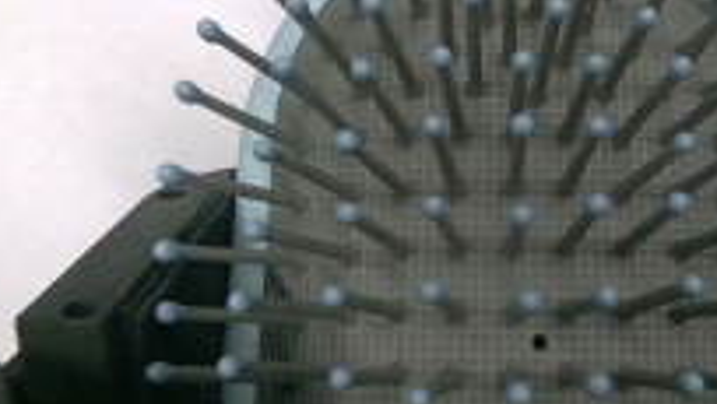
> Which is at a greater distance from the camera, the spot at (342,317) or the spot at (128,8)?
spot at (128,8)
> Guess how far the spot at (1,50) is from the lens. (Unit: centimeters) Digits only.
17.2
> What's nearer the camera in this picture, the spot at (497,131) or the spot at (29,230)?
spot at (497,131)
